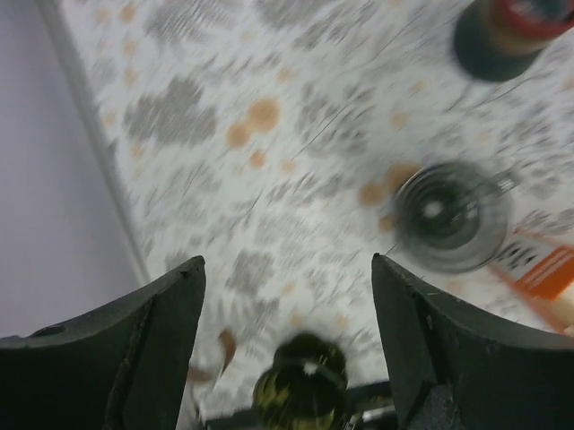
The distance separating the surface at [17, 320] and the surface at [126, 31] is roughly 14.2 in.
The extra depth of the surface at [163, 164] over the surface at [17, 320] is 4.2 in.
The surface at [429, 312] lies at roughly 3.5 in from the camera.
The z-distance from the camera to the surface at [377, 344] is 17.0 in.
